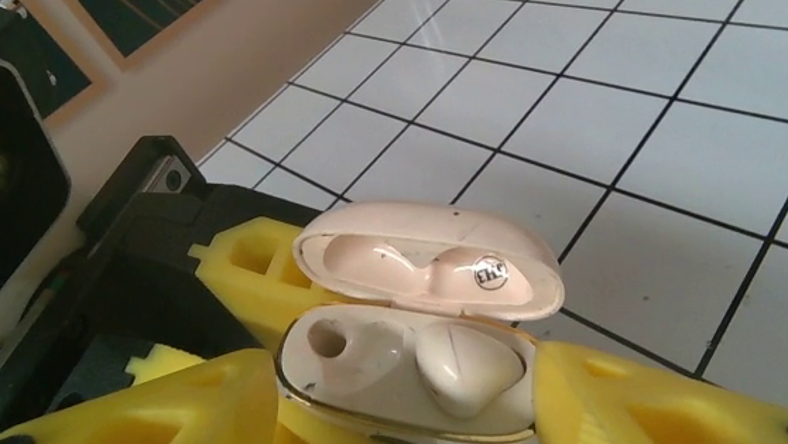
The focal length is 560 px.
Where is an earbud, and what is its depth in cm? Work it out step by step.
Location: (466, 368)
Edges: (432, 324), (492, 397)
Span in the image = √((492 - 432)² + (397 - 324)²) = 94 px
Real span ≈ 1.7 cm
Distance = focal length · real span / span in the image = 560 · 1.7 / 94 = 10.1 cm
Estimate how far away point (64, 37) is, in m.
0.561
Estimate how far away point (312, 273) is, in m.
0.118
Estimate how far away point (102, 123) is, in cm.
60.8
